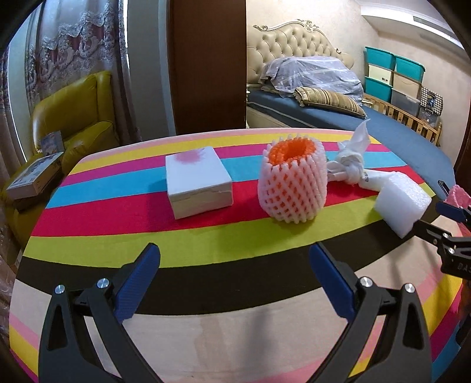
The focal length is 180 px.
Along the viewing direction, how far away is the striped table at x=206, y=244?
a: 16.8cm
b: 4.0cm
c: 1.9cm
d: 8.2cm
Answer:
a: 16.8cm
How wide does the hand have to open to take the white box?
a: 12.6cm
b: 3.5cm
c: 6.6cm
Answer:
c: 6.6cm
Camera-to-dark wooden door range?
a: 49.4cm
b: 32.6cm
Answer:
a: 49.4cm
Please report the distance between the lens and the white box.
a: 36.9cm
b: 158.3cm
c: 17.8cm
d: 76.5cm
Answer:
c: 17.8cm
